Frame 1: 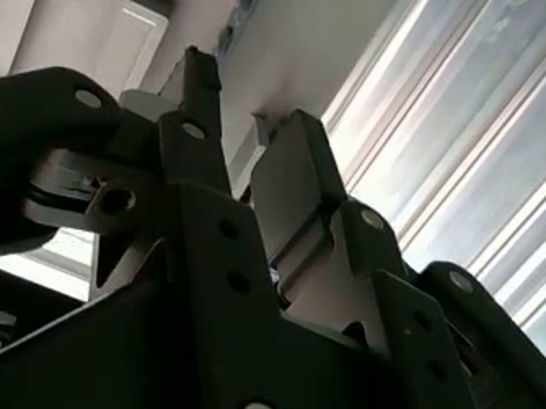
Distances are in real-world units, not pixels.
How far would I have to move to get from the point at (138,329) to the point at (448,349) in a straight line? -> The 3D distance between the point at (138,329) and the point at (448,349) comes to 0.046 m.
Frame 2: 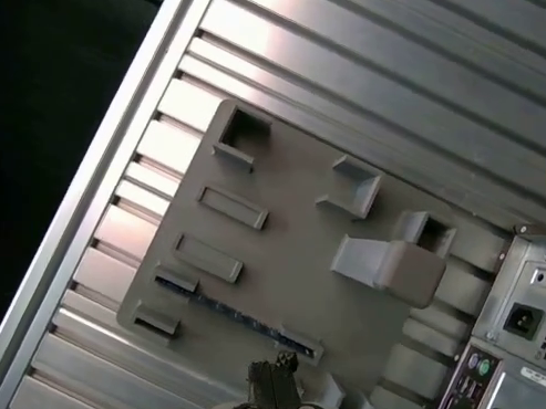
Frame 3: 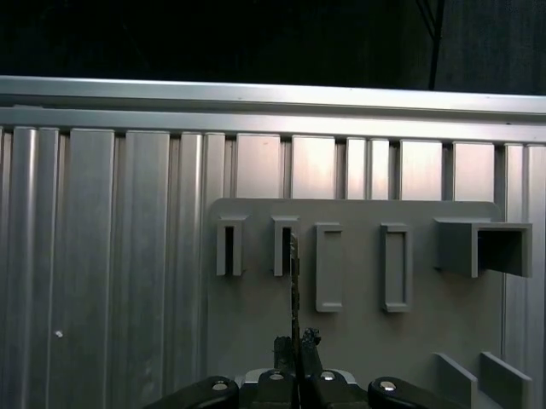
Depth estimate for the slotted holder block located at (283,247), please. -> From where the picture was taken, the slotted holder block located at (283,247) is about 0.226 m away.
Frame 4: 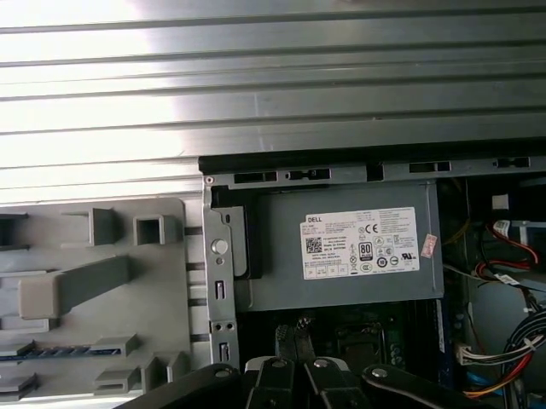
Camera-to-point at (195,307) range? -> The point at (195,307) appears at a camera distance of 0.375 m.
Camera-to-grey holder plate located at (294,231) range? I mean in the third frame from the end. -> The grey holder plate located at (294,231) is at a depth of 0.365 m.
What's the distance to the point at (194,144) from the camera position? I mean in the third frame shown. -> The estimated depth of the point at (194,144) from the camera is 0.243 m.
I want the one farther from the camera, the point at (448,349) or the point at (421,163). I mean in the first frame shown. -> Of the pair the point at (448,349) and the point at (421,163), the one farther out is the point at (421,163).
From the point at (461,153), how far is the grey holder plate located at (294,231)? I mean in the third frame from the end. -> The straight-line distance between the point at (461,153) and the grey holder plate located at (294,231) is 0.159 m.
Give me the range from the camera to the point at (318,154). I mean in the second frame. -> Along the camera's viewing axis, the point at (318,154) is 0.370 m out.
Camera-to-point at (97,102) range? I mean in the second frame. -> The point at (97,102) lies at roughly 1.186 m from the camera.
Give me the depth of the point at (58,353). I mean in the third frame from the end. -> Judging by eye, the point at (58,353) is 0.350 m from the camera.
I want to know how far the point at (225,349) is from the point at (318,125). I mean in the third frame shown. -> The vector from the point at (225,349) to the point at (318,125) has a length of 0.173 m.
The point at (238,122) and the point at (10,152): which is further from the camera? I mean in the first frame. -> Comparing how far the point at (238,122) and the point at (10,152) are from the camera, the farther is the point at (238,122).
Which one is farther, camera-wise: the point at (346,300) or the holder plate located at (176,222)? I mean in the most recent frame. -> Out of the point at (346,300) and the holder plate located at (176,222), the one further from the camera is the holder plate located at (176,222).
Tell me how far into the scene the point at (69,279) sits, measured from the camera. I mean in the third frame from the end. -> The range from the camera to the point at (69,279) is 0.355 m.
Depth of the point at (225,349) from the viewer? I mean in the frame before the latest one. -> Measured from the camera, the point at (225,349) is 0.235 m away.
